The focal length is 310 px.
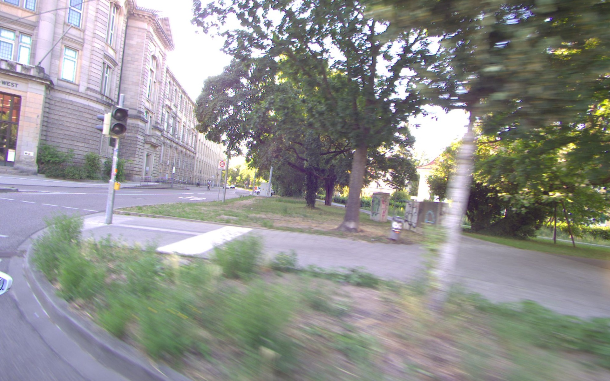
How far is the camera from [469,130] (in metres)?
3.66

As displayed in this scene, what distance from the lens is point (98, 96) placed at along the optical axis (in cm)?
2739

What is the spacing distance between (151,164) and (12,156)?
15401mm

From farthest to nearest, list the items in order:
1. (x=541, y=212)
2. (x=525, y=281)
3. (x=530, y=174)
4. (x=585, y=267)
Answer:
(x=541, y=212) → (x=530, y=174) → (x=585, y=267) → (x=525, y=281)

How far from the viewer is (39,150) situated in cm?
2309

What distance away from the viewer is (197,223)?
34.4 feet

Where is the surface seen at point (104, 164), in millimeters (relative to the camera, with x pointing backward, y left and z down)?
(-29416, 18974, -3098)

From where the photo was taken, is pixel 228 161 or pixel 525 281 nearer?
pixel 525 281

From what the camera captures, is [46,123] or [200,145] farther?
[200,145]

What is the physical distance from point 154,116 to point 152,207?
98.7 feet

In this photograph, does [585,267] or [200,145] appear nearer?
[585,267]

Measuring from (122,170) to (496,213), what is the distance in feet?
105

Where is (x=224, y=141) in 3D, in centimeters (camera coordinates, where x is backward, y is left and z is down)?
(-2132, 556, -376)

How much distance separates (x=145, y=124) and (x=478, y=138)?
125ft

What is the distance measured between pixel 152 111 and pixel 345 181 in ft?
106

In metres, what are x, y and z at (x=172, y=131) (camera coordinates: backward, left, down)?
(-50.35, 21.51, -10.47)

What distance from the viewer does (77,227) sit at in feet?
19.1

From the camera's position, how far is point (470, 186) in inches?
147

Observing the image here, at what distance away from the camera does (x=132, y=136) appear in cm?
3327

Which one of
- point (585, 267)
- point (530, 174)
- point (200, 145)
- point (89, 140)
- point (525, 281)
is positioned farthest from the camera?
point (200, 145)

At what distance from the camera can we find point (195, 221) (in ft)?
34.6

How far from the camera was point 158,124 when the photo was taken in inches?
1569

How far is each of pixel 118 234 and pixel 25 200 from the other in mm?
6641
